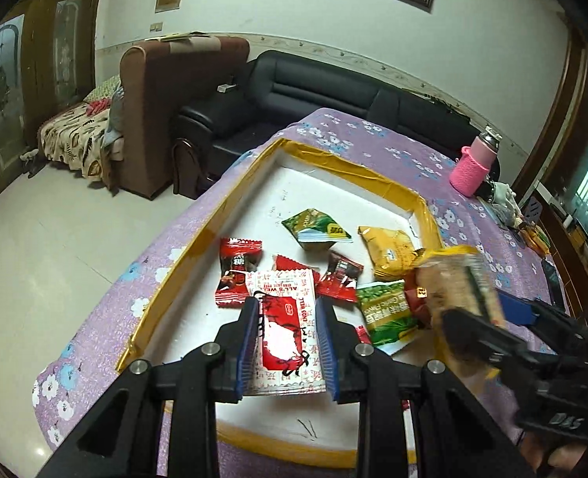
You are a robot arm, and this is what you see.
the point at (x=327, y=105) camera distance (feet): 4.2
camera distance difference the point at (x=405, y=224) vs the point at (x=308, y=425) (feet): 0.6
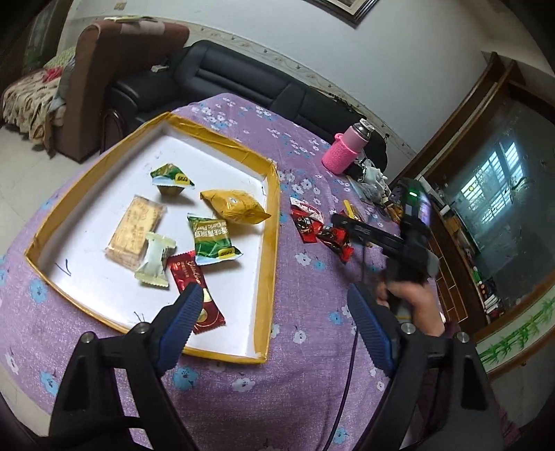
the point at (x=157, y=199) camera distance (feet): 0.8
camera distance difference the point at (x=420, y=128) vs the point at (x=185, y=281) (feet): 4.2
